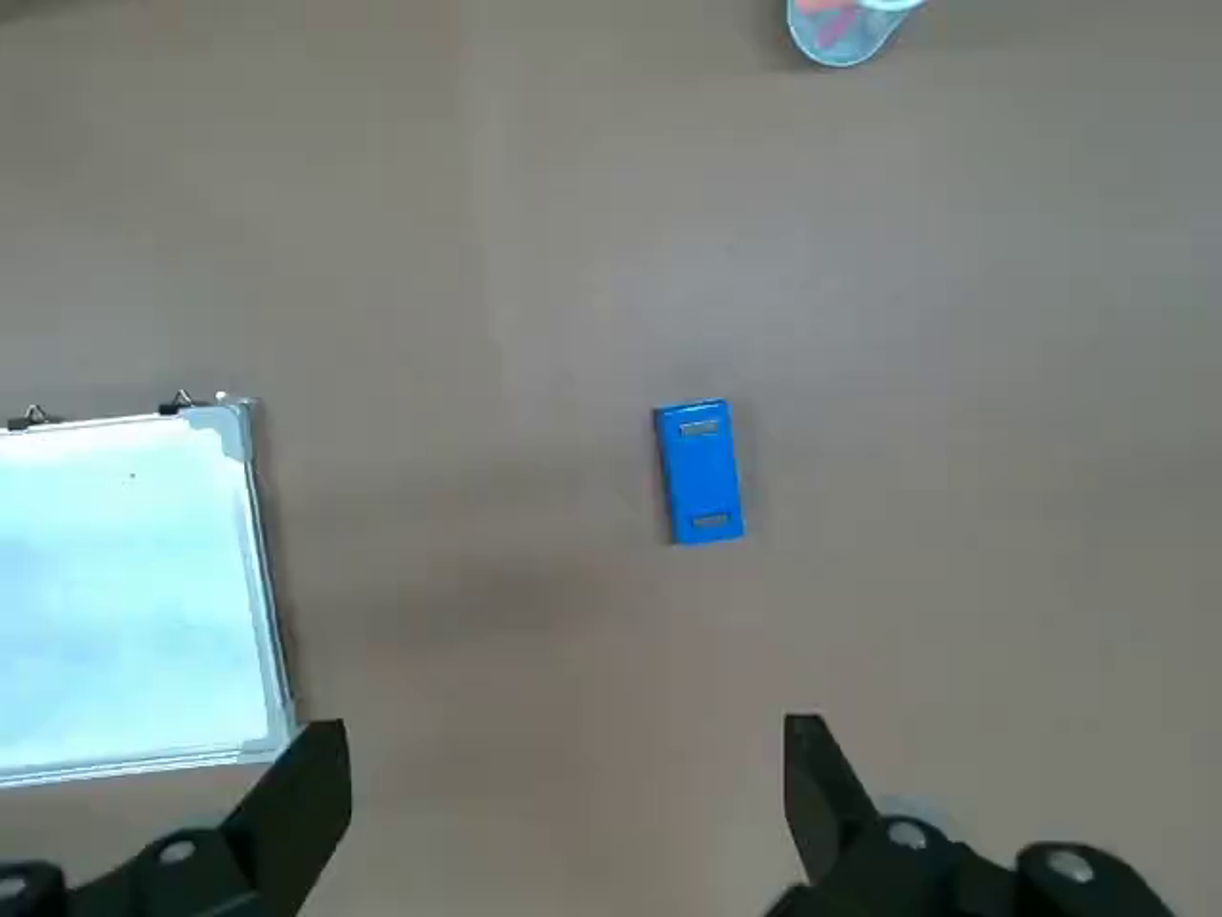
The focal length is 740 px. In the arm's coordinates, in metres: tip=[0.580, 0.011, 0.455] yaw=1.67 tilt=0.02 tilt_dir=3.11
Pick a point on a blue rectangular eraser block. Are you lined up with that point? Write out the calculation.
Blue rectangular eraser block: at (694, 430)
Where the gripper would land: (603, 478)
Gap right in the picture ≈ 0.069 m
Gap up in the picture ≈ 0.039 m
Picture right, in the arm's axes = (cos(yaw), sin(yaw)) = (cos(1.67), sin(1.67)) = (-0.099, 0.995)
Picture up, in the arm's axes = (-sin(yaw), cos(yaw)) = (-0.995, -0.099)
Move = gap right · picture right + gap up · picture up = 0.069 · (-0.099, 0.995) + 0.039 · (-0.995, -0.099) = (-0.046, 0.065) m
New position = tip + move = (0.580, 0.011) + (-0.046, 0.065) = (0.534, 0.076) m
Distance to move = √((-0.046)² + 0.065²) = 0.080 m
Lined up (within 0.02 m)? 0.080 ≥ 0.02, so no
